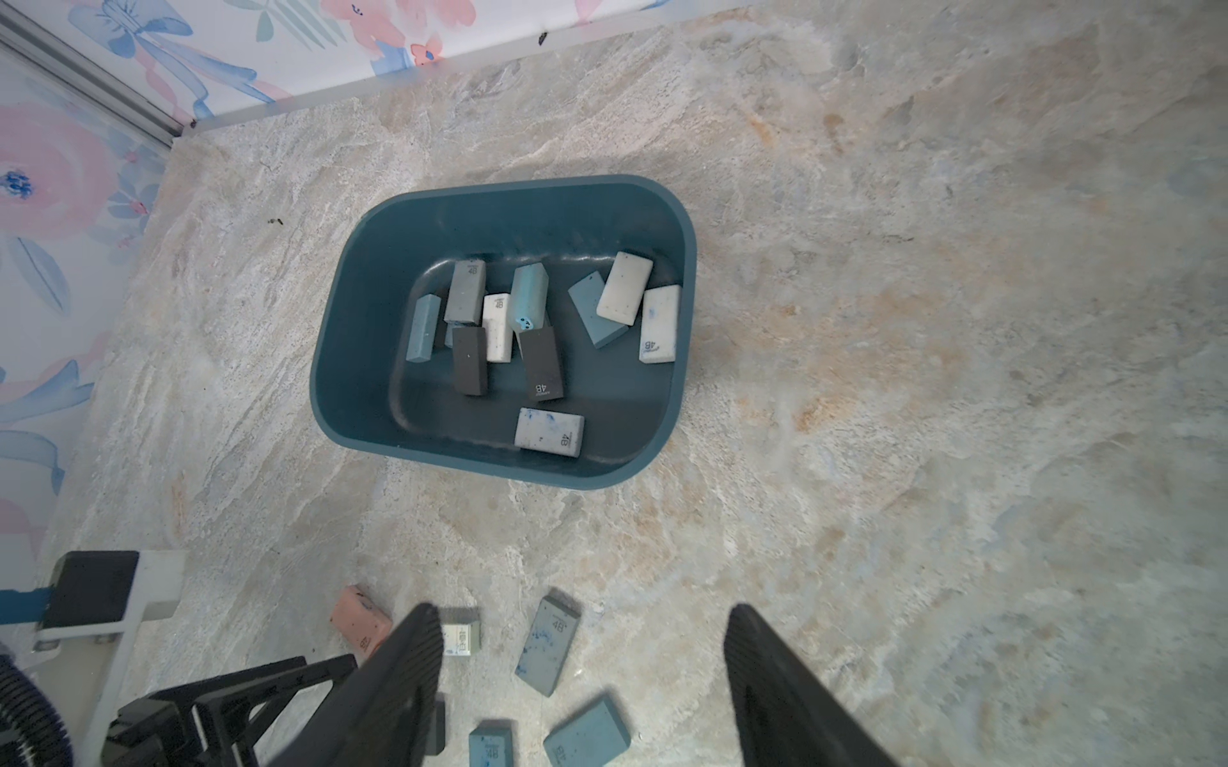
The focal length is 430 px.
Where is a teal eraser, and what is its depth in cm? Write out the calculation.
Position in the image: (531, 280)
Opposite edges: (525, 330), (531, 264)
Size in pixels = √((531 − 525)² + (330 − 264)²) = 66 px
Real size ≈ 4.6 cm
Depth = focal length × real size / size in pixels = 430 × 4.6 / 66 = 30.0 cm
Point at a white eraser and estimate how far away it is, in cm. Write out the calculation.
Position in the image: (629, 273)
Opposite edges: (614, 320), (635, 256)
Size in pixels = √((635 − 614)² + (320 − 256)²) = 67 px
Real size ≈ 4.4 cm
Depth = focal length × real size / size in pixels = 430 × 4.4 / 67 = 28.2 cm
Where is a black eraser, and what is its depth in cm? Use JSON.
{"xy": [467, 337], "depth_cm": 29.9}
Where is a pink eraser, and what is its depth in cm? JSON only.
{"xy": [360, 619], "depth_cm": 29.8}
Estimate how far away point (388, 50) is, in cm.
43.7
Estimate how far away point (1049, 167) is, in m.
0.234
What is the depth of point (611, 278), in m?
0.280
